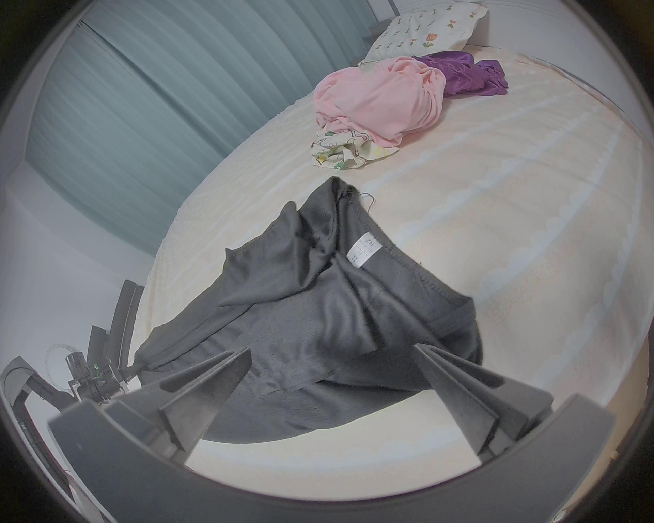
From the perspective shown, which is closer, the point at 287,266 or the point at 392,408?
the point at 392,408

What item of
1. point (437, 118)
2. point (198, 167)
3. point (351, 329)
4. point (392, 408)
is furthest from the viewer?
point (198, 167)

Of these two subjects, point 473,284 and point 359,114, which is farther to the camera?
point 359,114

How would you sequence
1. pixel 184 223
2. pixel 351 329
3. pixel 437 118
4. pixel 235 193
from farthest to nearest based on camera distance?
pixel 184 223
pixel 235 193
pixel 437 118
pixel 351 329

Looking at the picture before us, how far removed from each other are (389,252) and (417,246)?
0.03m

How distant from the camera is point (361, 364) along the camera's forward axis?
119mm

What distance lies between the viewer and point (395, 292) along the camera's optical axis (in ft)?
0.44

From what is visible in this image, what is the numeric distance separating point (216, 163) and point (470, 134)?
169.7 cm

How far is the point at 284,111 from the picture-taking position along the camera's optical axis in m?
0.80

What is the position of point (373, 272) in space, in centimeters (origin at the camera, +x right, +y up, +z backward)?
(4.1, -0.9, -15.1)

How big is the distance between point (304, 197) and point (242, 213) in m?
0.17

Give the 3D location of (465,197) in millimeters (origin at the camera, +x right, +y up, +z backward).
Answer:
(130, 60, -133)

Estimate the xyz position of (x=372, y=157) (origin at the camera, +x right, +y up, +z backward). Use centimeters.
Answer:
(6.0, 13.6, -20.8)

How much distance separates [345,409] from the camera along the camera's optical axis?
10.8cm

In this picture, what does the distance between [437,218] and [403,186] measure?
0.188 ft

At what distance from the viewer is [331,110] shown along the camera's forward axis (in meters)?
0.24

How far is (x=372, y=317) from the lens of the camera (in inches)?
5.26

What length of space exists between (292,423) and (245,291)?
0.15 m

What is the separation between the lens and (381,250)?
15.6cm

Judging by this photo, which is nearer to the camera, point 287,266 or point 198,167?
point 287,266

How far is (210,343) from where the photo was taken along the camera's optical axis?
0.708 ft

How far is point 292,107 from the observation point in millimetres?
750

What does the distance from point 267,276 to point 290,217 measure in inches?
2.81
